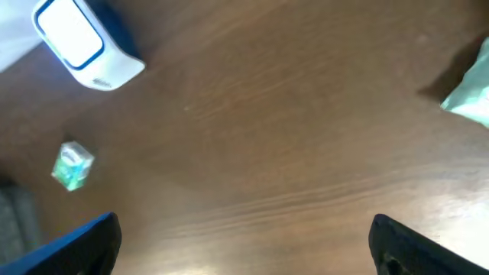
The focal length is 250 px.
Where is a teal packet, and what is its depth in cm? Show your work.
Position in the image: (75, 159)
Opposite edges: (64, 186), (80, 145)
Size in the image = sqrt((80 - 64)^2 + (186 - 145)^2) = 44 px
True size: about 8.0 cm
Distance from the camera = focal length * true size / size in the image = 250 * 8.0 / 44 = 45.5 cm
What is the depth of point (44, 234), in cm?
52.4
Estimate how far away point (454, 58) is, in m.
0.273
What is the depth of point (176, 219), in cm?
41.5
